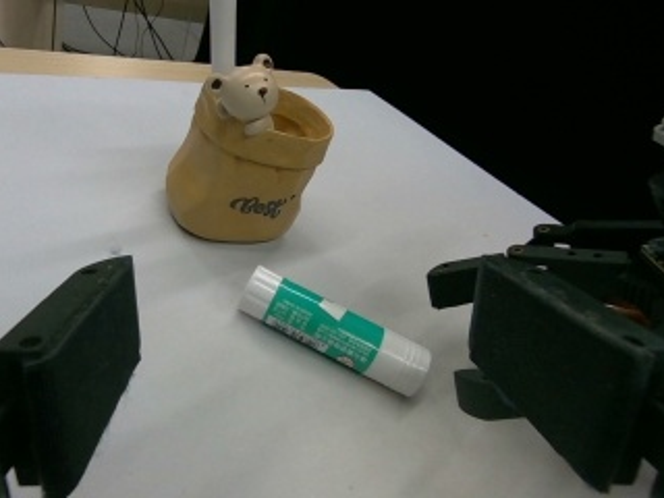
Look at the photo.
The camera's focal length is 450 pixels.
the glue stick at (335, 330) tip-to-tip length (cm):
9.7
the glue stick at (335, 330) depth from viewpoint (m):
0.218
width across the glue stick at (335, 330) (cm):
2.5
